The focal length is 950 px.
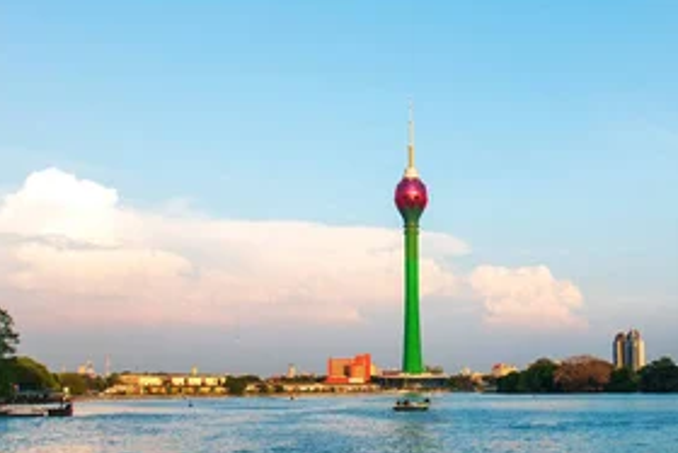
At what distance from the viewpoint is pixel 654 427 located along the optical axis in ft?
221

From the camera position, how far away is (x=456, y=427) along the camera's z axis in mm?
77048

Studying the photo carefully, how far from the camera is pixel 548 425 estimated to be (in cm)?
7667

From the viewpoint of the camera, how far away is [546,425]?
252 feet

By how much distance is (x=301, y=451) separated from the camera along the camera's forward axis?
49616mm

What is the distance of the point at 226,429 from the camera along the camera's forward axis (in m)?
78.3

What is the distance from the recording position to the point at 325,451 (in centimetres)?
4951

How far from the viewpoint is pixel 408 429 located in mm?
73545
